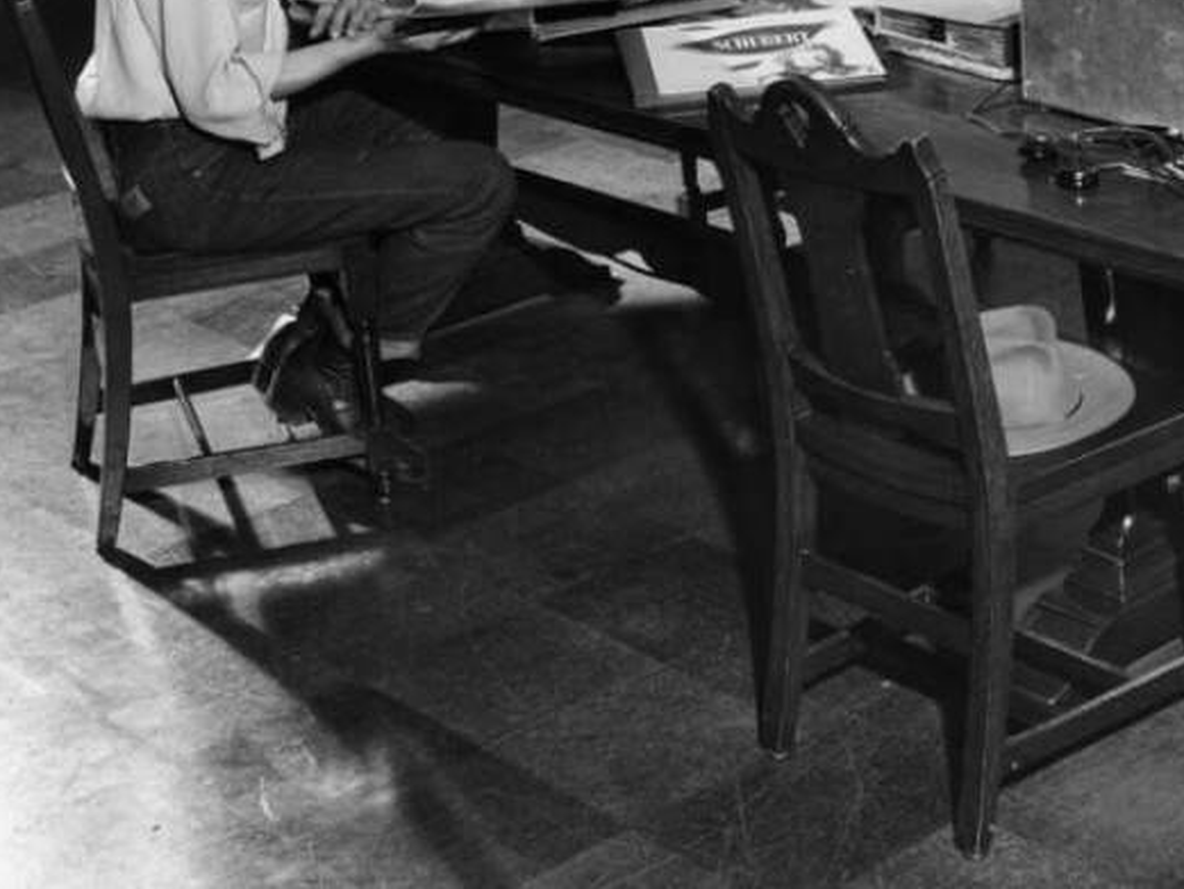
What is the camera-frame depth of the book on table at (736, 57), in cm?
366.4
